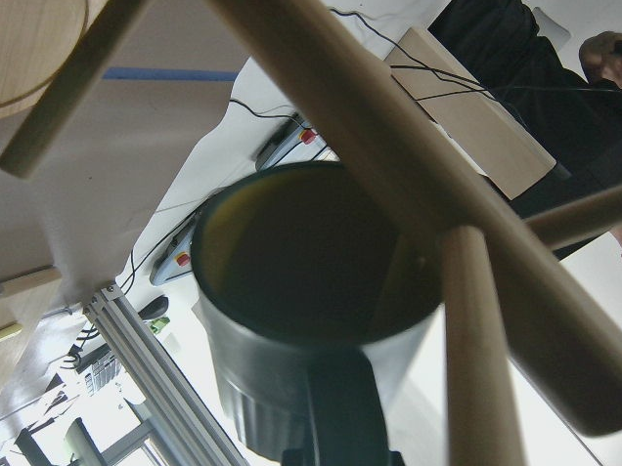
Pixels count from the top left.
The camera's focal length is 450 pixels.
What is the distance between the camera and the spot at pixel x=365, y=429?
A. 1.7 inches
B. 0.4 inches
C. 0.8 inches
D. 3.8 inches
D
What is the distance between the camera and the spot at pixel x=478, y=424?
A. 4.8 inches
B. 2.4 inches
B
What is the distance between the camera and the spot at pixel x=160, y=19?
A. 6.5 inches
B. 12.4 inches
B
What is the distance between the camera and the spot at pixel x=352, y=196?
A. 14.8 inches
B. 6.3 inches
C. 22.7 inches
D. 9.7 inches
B
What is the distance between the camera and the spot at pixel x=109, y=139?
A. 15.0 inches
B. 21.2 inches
A
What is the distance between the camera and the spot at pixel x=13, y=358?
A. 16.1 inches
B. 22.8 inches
B
